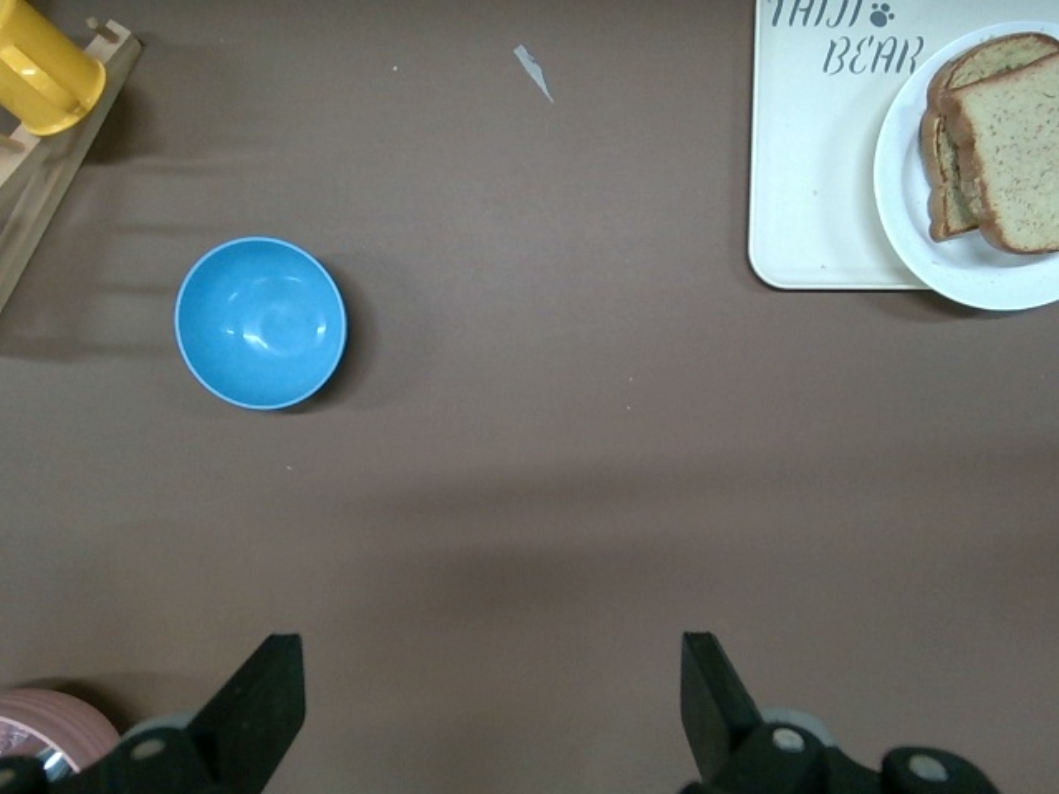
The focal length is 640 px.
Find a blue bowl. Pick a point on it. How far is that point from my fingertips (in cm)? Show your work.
Where the fingertips would meet: at (494, 646), depth ≈ 16.4 cm
Blue bowl: at (258, 321), depth ≈ 53.7 cm
Ahead = object depth - fingertip depth = 53.7 - 16.4 = 37.3 cm
Right of the fingertips ≈ -22.2 cm
Down from the fingertips ≈ -13.2 cm
Total distance = √(ahead² + right² + down²) = √(37.3² + (-22.2)² + (-13.2)²) = 45.4 cm
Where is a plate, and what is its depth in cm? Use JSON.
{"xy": [983, 277], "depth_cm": 52.8}
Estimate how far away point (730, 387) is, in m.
0.554
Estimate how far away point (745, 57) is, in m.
0.530
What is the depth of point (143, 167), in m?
0.536
